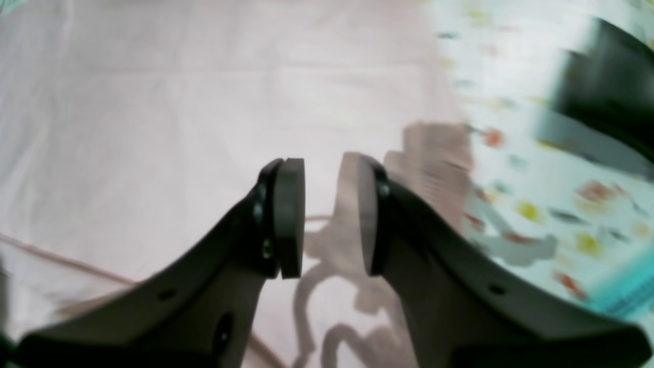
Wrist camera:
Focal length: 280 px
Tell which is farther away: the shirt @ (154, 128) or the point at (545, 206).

It's the shirt @ (154, 128).

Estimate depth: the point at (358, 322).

Approximately 19.6 cm.

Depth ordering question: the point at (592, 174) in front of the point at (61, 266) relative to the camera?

yep

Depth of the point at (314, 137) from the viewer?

The depth is 20.9 cm.

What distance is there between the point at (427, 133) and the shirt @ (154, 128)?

Estimated: 21.2 cm.

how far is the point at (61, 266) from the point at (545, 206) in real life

They're about 36.2 cm apart.

